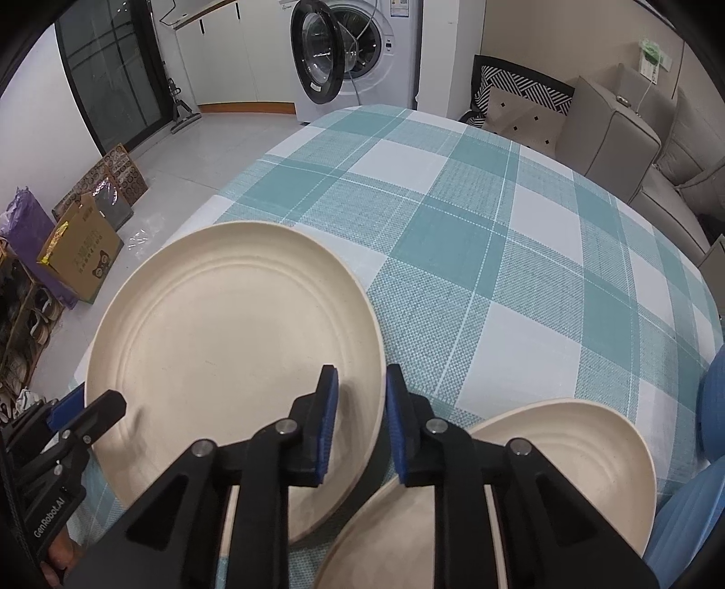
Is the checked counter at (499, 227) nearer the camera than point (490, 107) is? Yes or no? yes
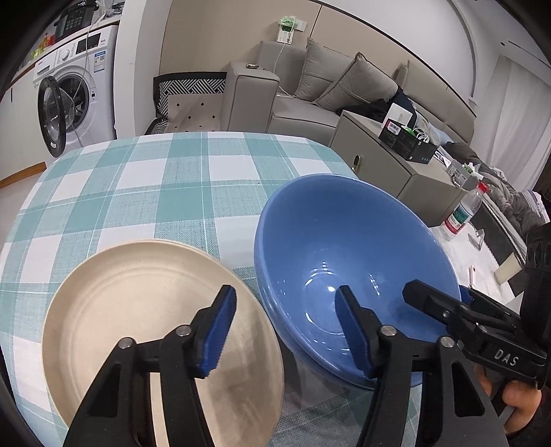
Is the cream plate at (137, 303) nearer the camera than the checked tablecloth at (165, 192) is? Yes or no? yes
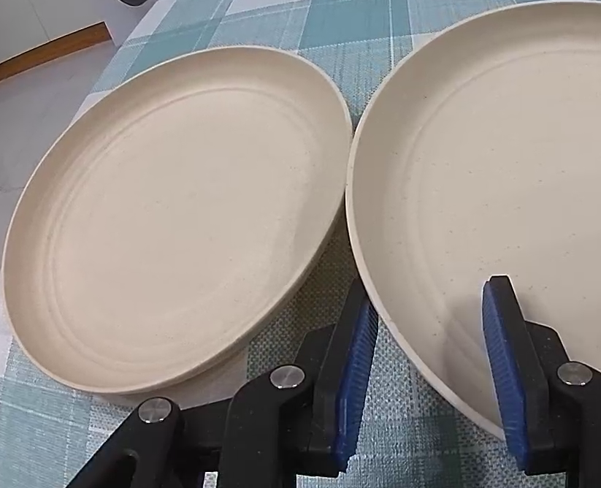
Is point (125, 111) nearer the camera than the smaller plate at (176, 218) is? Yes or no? no
